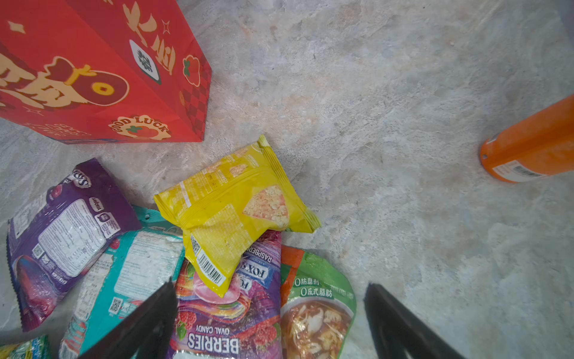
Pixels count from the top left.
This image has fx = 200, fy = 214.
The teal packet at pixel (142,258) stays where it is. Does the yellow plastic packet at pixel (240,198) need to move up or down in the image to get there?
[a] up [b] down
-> b
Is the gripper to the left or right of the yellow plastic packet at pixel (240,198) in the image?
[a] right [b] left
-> a
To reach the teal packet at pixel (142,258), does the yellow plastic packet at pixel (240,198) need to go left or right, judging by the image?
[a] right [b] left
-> b
